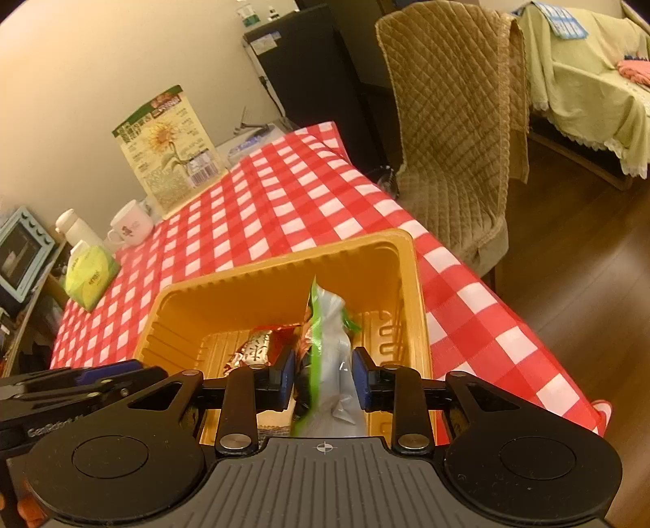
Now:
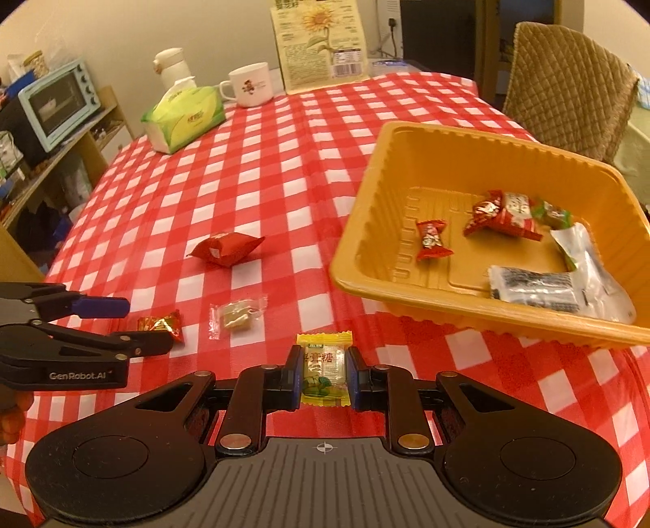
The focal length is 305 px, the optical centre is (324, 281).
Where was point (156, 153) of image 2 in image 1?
[83, 310]
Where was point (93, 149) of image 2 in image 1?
[59, 287]
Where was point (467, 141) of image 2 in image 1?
[215, 289]
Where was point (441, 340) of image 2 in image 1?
hidden
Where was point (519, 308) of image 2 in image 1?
hidden
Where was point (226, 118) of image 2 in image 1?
[121, 264]
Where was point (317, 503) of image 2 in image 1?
on the gripper
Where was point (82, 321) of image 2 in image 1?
hidden
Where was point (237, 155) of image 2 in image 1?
[120, 314]
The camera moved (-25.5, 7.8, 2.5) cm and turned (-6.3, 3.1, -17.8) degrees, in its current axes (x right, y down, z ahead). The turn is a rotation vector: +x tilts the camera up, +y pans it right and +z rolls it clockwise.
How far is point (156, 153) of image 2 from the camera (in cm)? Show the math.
Same point in image 1: (83, 310)
Lens distortion: too large to triangulate
Depth ≈ 49.4 cm
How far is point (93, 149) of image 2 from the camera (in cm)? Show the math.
Same point in image 1: (59, 287)
Lens distortion: too large to triangulate
Depth ≈ 85.5 cm
